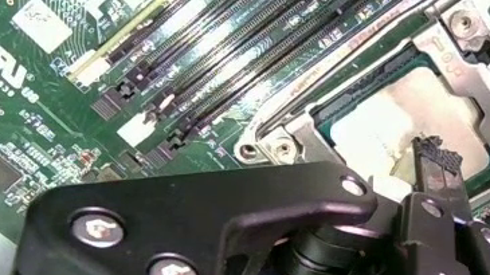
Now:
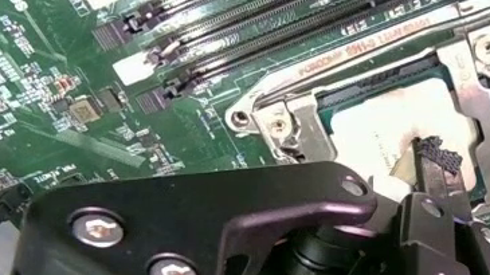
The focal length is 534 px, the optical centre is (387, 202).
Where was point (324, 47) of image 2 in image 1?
[307, 64]
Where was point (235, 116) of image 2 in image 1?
[243, 149]
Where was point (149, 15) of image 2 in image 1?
[140, 77]
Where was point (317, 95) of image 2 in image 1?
[312, 112]
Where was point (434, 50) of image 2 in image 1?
[410, 40]
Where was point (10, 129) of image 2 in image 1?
hidden
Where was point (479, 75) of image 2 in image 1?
[465, 53]
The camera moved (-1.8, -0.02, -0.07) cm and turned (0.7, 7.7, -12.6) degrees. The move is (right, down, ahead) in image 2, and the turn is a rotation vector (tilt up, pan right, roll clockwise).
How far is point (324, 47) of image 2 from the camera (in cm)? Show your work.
In image 1: (307, 64)
Lens distortion: small
Corrected for the turn = (307, 64) rotated by (-0.7, -7.7, 12.6) degrees = (265, 45)
Parallax in x = 265 − 324 = -59 px
Pixels from centre = 265 − 387 = -122 px
Depth = (focal length × move right − pixels from centre × move ahead) ÷ parallax = (534 × (-1.8) − (-122) × (-0.07)) ÷ (-59) = (-961.2 − 8.54) ÷ (-59) = -969.74 ÷ (-59) = 16.4 cm
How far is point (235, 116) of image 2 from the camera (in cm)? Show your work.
In image 1: (243, 149)
Lens distortion: small
Corrected for the turn = (243, 149) rotated by (-0.7, -7.7, 12.6) degrees = (179, 114)
Parallax in x = 179 − 235 = -56 px
Pixels from centre = 179 − 387 = -208 px
Depth = (focal length × move right − pixels from centre × move ahead) ÷ parallax = (534 × (-1.8) − (-208) × (-0.07)) ÷ (-56) = (-961.2 − 14.56) ÷ (-56) = -975.76 ÷ (-56) = 17.4 cm
